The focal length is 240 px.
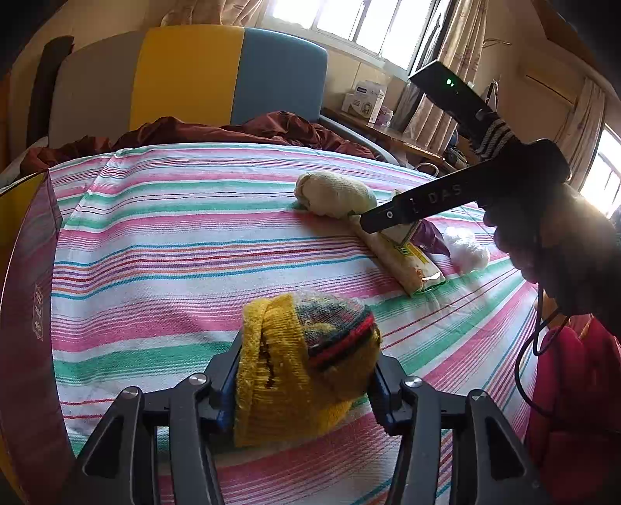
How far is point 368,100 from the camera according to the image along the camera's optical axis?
3.266ft

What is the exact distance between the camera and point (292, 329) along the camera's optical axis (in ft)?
0.275

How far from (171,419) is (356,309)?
7.6cm

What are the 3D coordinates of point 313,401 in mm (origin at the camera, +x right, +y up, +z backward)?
(3, -47, -76)

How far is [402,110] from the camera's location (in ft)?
4.268

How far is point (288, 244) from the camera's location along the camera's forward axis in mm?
189

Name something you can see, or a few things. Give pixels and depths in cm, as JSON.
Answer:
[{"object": "striped bed sheet", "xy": [155, 253], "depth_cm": 14.1}]

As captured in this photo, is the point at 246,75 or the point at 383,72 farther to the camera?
the point at 383,72

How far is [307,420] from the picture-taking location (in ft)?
0.251

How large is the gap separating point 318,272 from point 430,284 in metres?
0.098

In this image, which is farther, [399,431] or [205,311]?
[205,311]

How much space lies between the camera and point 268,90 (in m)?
0.701

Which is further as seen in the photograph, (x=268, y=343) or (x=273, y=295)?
(x=273, y=295)

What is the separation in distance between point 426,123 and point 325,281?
5.626ft

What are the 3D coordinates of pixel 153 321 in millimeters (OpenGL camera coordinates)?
(-82, -27, -108)

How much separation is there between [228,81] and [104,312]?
0.875m

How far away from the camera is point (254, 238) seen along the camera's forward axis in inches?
7.16

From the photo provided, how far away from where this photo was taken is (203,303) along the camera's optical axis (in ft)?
0.417
